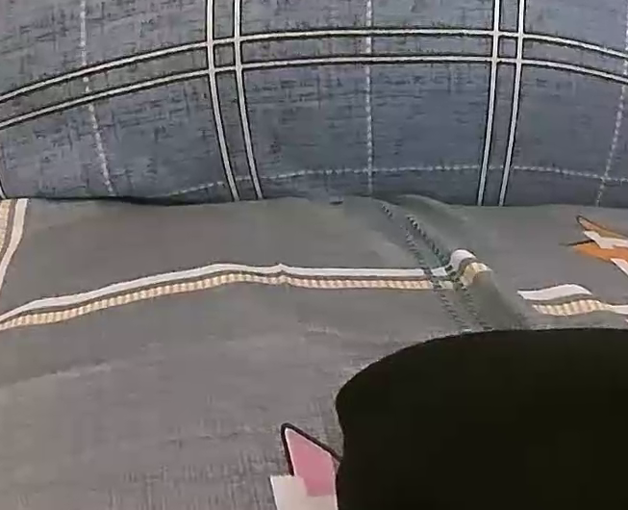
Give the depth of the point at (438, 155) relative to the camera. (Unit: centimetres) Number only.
35.5
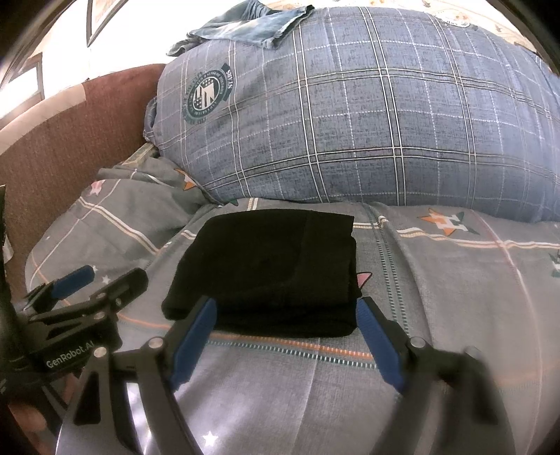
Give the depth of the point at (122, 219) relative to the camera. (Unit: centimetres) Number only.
35.0
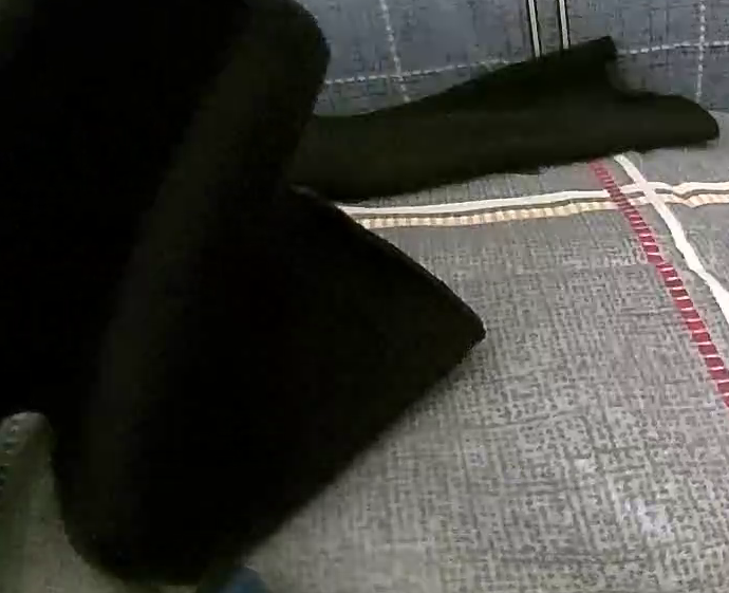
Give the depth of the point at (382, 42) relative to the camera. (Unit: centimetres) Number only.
30.8
